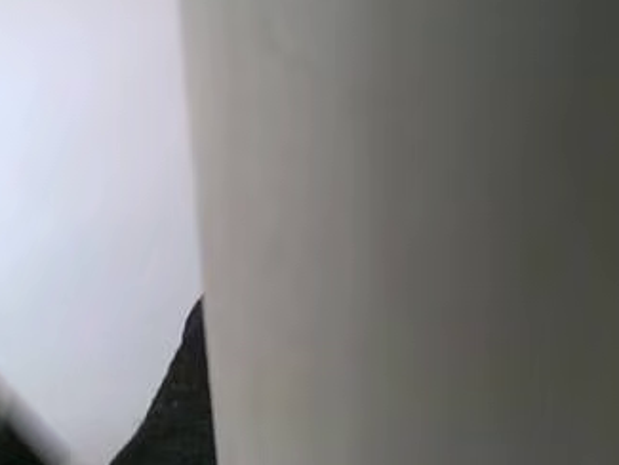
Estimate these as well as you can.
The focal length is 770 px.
Prompt: depth from camera for the white leg at (498, 294)
Report lengths in m. Leave out the unit.
Response: 0.052

Prompt: depth from camera for the spot at pixel (404, 443)
Report lengths in m. Leave out the unit.
Response: 0.056

Prompt: depth from camera for the spot at pixel (528, 385)
Report lengths in m. Leave out the unit.
Response: 0.053

Prompt: depth from camera for the spot at pixel (368, 4)
Report lengths in m. Leave out the unit.
Response: 0.049

